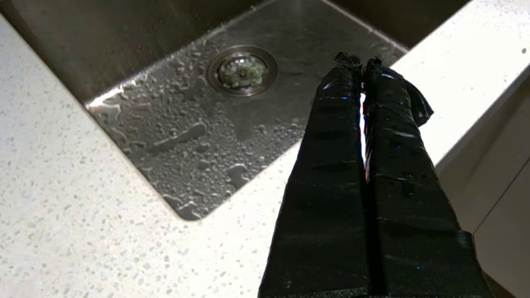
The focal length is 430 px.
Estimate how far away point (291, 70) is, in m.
0.719
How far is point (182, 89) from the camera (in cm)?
68.3
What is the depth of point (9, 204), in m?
0.327
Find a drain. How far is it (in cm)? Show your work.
Location: (243, 67)
Edge pixels: (207, 71), (276, 71)
Size in pixels = 276 − 207 = 69 px
Actual size ≈ 11.5 cm
Distance from the camera = focal length × actual size / size in pixels = 430 × 11.5 / 69 = 71.7 cm
